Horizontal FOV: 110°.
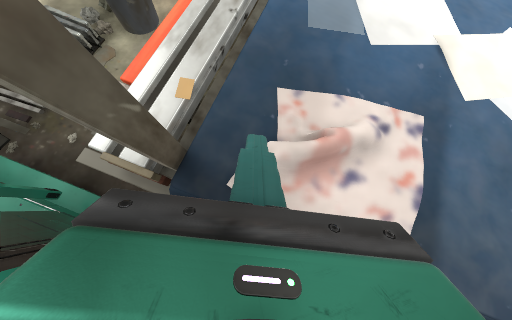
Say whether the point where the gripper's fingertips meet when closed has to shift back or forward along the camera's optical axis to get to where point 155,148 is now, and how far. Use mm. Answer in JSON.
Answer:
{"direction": "back", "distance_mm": 27}

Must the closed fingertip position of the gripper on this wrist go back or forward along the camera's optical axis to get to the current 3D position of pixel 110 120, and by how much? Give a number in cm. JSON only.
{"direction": "back", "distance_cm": 9.0}

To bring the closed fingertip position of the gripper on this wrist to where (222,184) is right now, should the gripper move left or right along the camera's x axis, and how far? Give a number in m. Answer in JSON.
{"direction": "left", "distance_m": 0.044}

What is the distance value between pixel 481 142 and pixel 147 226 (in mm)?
482

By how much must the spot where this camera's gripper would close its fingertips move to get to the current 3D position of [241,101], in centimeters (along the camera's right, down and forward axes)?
(-2.2, -7.2, 7.1)

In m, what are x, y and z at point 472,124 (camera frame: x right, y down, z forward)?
(0.372, -0.061, 0.312)

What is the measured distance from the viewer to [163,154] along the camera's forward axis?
0.200m

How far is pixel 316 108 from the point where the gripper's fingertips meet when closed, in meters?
0.141

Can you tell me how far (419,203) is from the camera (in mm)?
262

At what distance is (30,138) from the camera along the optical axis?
3.010ft

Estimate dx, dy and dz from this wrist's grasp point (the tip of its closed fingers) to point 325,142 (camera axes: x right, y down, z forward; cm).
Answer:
(9.1, -0.5, 3.0)

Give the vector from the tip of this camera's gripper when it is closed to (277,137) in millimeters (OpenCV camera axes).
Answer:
(32, -15, 59)

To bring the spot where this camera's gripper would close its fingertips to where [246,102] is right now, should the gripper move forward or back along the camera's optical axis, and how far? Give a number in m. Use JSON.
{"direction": "forward", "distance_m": 0.071}

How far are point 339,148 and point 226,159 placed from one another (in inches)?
6.07

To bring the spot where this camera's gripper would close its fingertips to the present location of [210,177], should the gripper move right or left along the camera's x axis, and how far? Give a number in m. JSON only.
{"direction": "left", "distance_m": 0.061}

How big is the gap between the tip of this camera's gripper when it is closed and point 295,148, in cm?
5.8

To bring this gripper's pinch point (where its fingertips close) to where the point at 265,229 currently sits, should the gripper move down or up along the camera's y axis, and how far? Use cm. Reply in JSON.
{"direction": "down", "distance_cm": 4.4}

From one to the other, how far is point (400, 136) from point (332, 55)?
0.178 meters

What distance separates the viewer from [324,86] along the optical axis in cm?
30.1

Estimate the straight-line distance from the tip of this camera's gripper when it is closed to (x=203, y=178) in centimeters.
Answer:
8.9
